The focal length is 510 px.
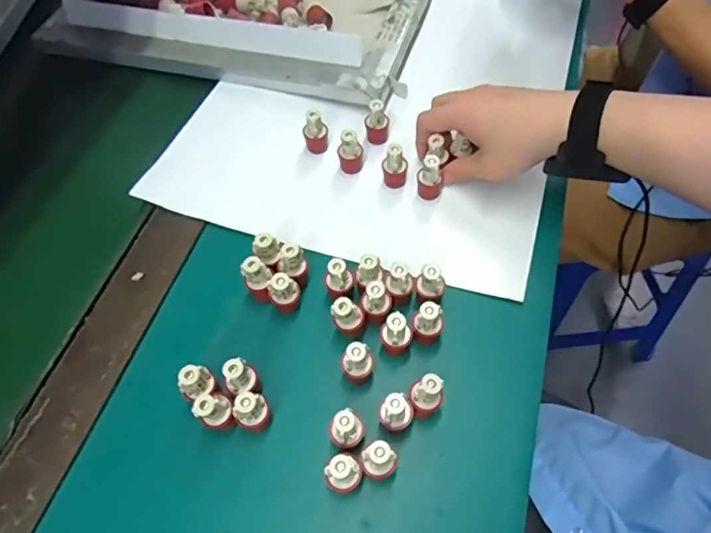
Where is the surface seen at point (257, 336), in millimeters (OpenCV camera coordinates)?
(-76, 55, 410)

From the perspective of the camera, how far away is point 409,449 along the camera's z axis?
1.168 feet

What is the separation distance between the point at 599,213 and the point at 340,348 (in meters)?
0.423

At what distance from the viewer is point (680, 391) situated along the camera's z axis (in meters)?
1.076

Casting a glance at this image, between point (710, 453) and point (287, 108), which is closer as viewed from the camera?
point (287, 108)

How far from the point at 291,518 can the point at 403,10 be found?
501 millimetres

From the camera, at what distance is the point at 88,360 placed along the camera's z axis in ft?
1.325

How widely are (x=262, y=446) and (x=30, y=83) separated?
524 millimetres

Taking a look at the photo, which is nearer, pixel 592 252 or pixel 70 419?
pixel 70 419

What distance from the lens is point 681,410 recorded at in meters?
1.080

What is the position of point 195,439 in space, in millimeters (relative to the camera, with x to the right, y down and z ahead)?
(-112, 122, 369)

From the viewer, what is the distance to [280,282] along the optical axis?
38.4cm

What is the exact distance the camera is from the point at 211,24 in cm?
55.8

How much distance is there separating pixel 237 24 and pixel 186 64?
0.227 feet

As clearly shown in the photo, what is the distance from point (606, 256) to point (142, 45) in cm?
61.9

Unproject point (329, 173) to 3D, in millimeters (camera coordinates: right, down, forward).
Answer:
(-24, -88, 487)

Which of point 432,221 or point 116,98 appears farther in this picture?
point 116,98

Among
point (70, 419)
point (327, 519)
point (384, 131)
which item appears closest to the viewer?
point (327, 519)

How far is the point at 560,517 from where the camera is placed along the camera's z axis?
408 millimetres

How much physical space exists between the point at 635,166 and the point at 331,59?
311 millimetres

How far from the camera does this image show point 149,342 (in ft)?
1.273

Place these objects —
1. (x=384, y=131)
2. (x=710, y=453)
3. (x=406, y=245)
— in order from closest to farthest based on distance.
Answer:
(x=406, y=245), (x=384, y=131), (x=710, y=453)

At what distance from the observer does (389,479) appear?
347 millimetres
